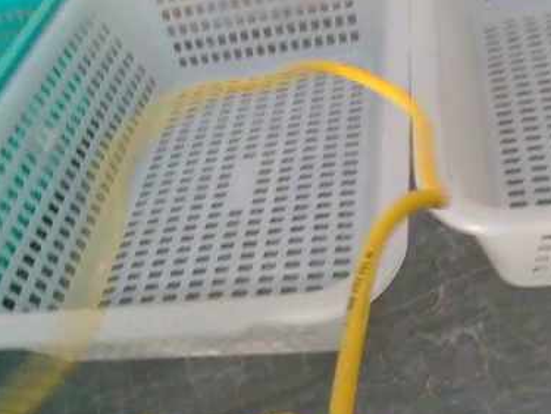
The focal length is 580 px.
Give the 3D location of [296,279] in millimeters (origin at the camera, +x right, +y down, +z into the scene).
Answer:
(13, 45, 353)

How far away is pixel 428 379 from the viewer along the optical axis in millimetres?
290

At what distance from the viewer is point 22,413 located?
0.360 meters

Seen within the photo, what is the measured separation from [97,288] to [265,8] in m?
0.258

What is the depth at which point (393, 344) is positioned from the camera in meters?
0.311

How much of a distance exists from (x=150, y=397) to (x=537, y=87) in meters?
0.332

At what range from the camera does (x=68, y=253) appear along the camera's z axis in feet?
1.308

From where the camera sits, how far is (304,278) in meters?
0.351

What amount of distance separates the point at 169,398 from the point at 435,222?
0.628 feet

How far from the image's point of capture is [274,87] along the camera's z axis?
491 mm

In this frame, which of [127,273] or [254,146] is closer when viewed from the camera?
[127,273]

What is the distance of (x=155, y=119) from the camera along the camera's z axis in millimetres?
504

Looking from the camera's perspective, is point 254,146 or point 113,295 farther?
point 254,146

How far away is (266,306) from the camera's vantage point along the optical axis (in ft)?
0.733

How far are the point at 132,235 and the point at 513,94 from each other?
29.1 cm

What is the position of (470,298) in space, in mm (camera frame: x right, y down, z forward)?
(111, 52, 313)

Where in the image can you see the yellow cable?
[375, 262]

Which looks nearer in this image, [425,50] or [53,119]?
[425,50]
